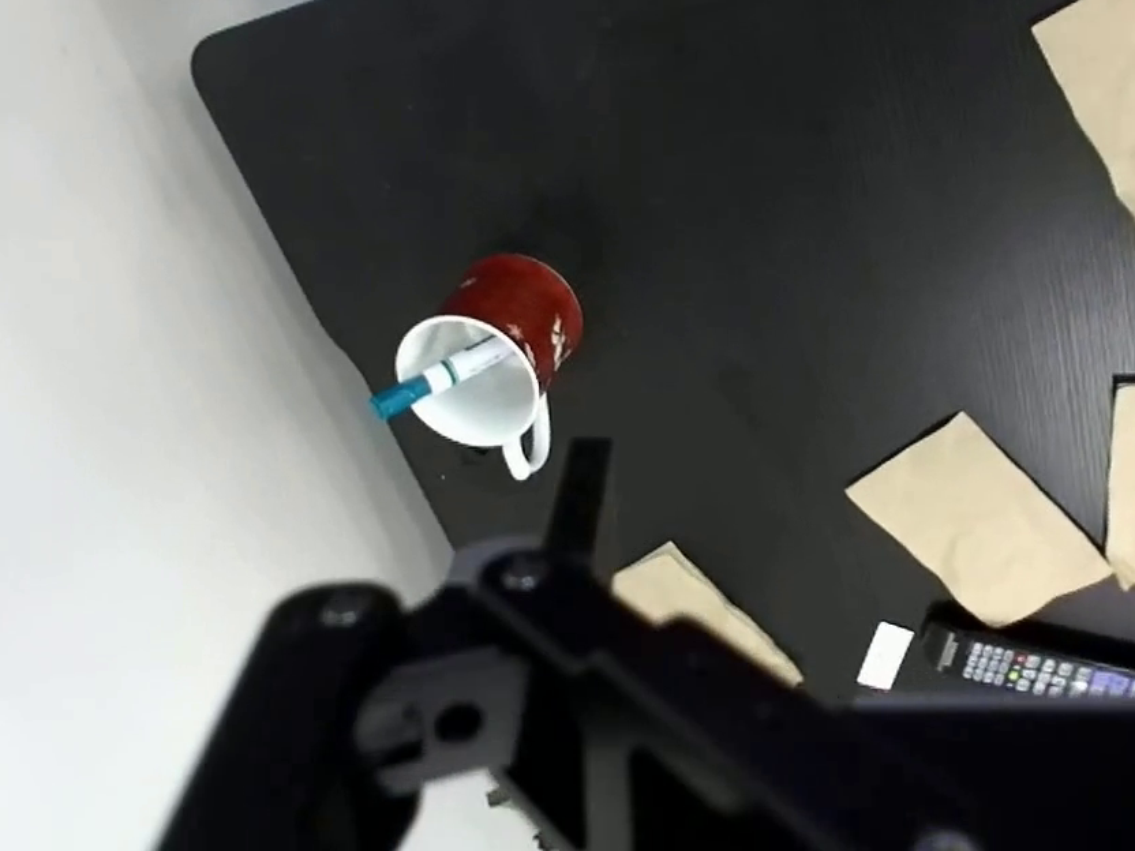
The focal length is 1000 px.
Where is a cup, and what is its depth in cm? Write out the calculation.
Pixel: (512, 303)
Endpoints: (450, 439), (550, 267)
Span in pixels = √((550 - 450)² + (439 - 267)²) = 199 px
True span ≈ 12.9 cm
Distance from the camera = focal length · true span / span in pixels = 1000 · 12.9 / 199 = 64.8 cm
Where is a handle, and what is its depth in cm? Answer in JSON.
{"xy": [524, 464], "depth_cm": 69.6}
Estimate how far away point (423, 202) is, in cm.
65.7
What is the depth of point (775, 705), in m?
0.09
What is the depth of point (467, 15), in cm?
58.8
